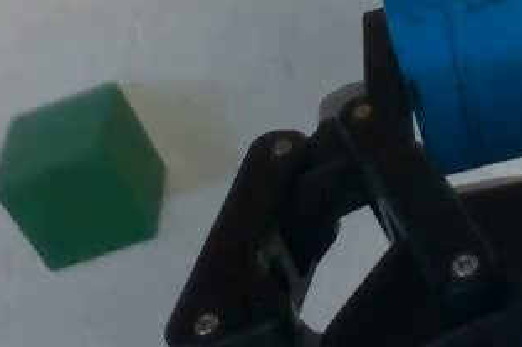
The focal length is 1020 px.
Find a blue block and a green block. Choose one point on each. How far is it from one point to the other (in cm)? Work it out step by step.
Blue block: pixel (506, 104), depth ≈ 19.9 cm
Green block: pixel (81, 171), depth ≈ 39.9 cm
Offset across the image ≈ 13.8 cm
Depth offset = 39.9 - 19.9 = 20.0 cm
Distance = √(offset across the image² + depth offset²) = √(13.8² + 20.0²) = 24.3 cm
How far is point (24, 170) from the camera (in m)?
0.404
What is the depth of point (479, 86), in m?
0.196
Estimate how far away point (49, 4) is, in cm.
41.0
